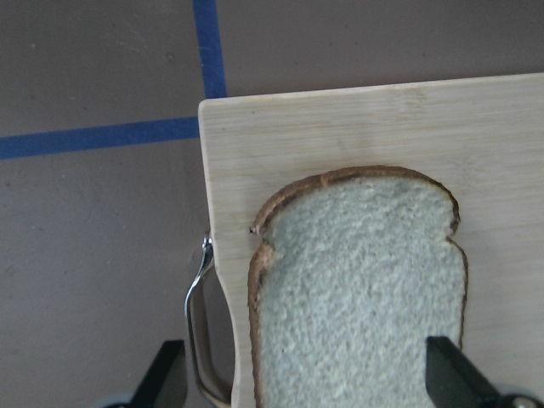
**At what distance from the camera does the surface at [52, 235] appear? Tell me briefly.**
Approximately 7.5 in.

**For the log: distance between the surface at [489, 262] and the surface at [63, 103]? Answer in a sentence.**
I get 8.6 in.

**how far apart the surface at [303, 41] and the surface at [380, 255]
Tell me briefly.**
Looks like 4.1 in.

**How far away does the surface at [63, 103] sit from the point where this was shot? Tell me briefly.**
Approximately 6.9 in.

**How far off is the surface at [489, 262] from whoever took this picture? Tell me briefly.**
About 8.0 in from the camera.

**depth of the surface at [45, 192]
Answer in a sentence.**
I'd say 7.3 in.

